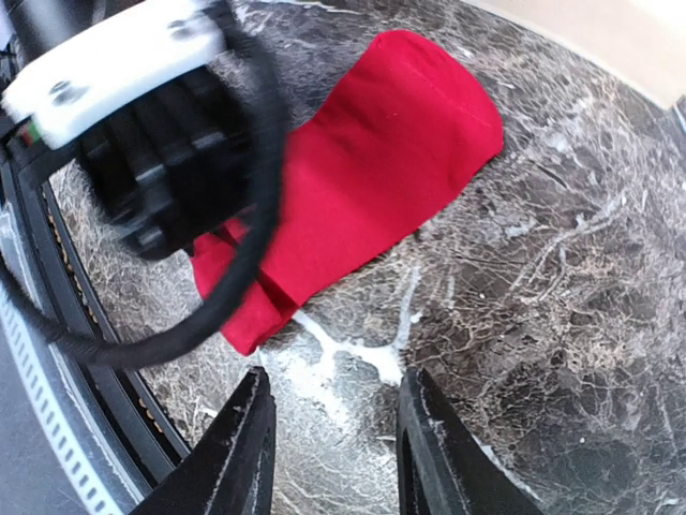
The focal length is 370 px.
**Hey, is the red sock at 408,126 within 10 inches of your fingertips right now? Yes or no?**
Yes.

